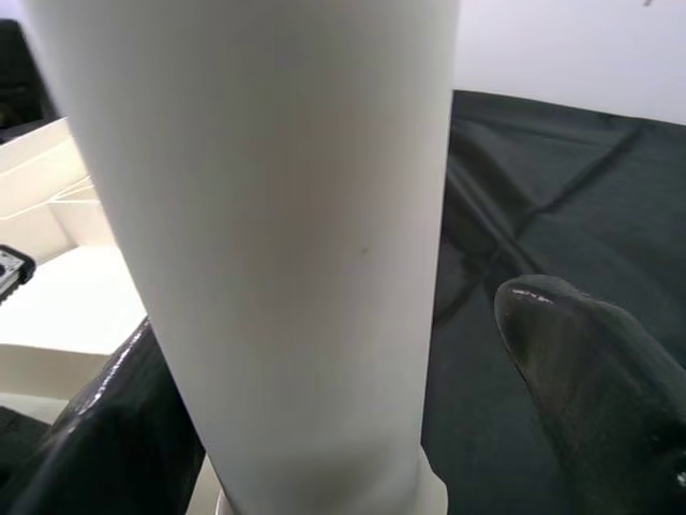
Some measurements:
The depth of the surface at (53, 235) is 359 mm.
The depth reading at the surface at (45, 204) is 365 mm.
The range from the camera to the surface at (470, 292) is 292 mm.
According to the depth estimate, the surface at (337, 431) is 57 mm from the camera.
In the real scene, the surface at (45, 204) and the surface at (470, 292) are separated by 353 mm, point to point.
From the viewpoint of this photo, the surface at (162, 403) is 62 mm away.
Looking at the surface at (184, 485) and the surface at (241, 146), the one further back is the surface at (184, 485).
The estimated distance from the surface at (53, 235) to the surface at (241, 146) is 395 mm.
